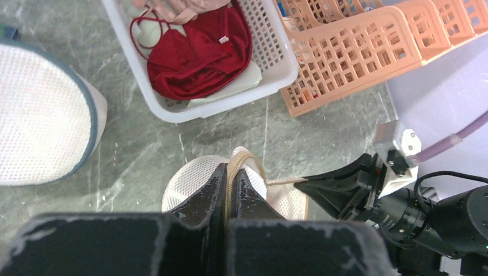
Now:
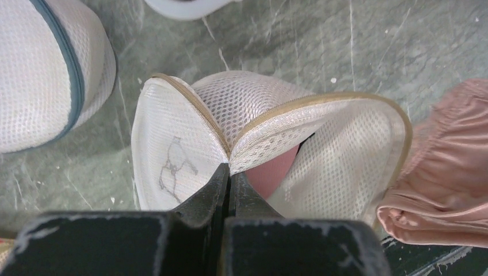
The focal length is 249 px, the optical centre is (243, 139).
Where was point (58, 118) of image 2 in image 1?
[66, 167]
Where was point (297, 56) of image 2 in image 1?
[230, 147]
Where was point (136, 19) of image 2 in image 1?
[124, 102]
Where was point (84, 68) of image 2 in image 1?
[98, 138]
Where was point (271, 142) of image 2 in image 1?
hidden
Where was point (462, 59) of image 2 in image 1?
[326, 166]
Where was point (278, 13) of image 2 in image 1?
[222, 118]
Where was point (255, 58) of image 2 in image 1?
[202, 144]
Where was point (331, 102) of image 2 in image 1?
hidden
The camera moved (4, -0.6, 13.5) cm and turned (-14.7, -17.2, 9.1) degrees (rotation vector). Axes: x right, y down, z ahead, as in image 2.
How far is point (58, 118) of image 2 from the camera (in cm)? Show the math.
Match in image 1: (66, 167)
Lens distortion: small
With the camera's turn undone = (66, 167) rotated by (14.7, 17.2, -9.1) degrees = (163, 121)
Parallax in x = 163 - 58 = 105 px
Pixels from centre = 163 - 243 = -80 px
Depth = (focal length * move right - pixels from centre * move ahead) / parallax = (249 * 4 - (-80) * 13.5) / 105 = (996 - (-1080)) / 105 = 2076 / 105 = 19.8 cm
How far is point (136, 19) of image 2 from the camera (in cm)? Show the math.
Match in image 1: (124, 102)
Lens distortion: small
With the camera's turn undone = (124, 102) rotated by (14.7, 17.2, -9.1) degrees = (193, 53)
Parallax in x = 193 - 136 = 57 px
Pixels from centre = 193 - 243 = -50 px
Depth = (focal length * move right - pixels from centre * move ahead) / parallax = (249 * 4 - (-50) * 13.5) / 57 = (996 - (-675)) / 57 = 1671 / 57 = 29.3 cm
